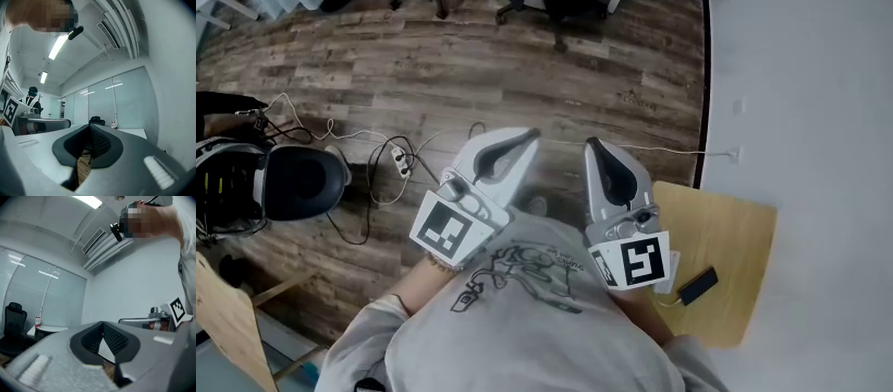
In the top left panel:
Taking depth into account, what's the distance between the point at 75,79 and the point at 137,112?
10.1 ft
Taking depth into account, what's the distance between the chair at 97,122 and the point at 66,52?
8.3 ft
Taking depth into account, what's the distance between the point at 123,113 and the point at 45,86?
15.3 ft
